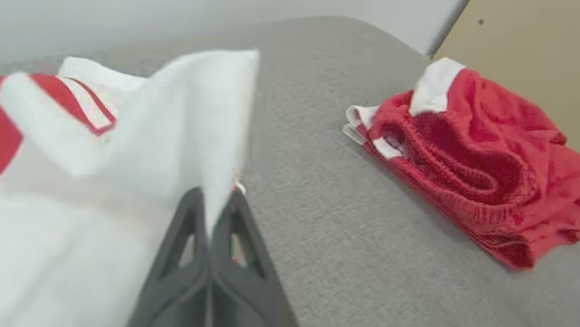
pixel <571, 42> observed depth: 1171 mm
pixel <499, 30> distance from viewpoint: 1247 mm
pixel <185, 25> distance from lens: 622 mm
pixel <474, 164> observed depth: 356 mm
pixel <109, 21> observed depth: 530 mm
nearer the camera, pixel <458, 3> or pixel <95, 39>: pixel <95, 39>
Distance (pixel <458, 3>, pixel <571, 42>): 247 mm
